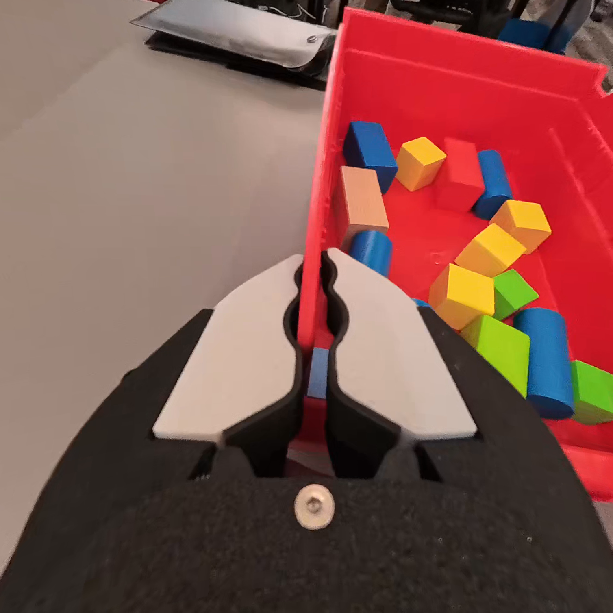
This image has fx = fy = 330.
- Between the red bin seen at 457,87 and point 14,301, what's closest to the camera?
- point 14,301
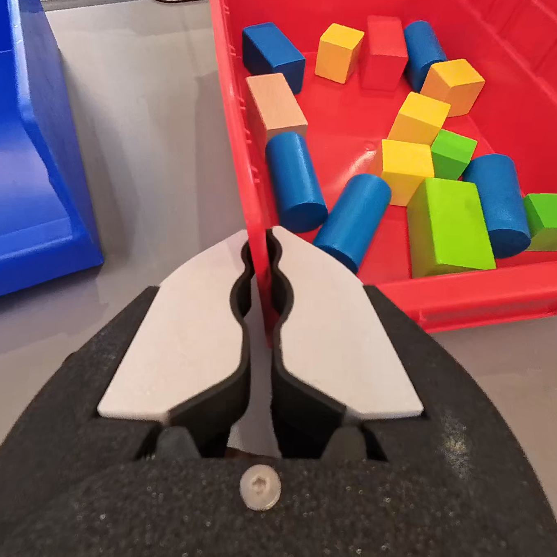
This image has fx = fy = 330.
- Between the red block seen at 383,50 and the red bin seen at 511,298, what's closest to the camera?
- the red bin
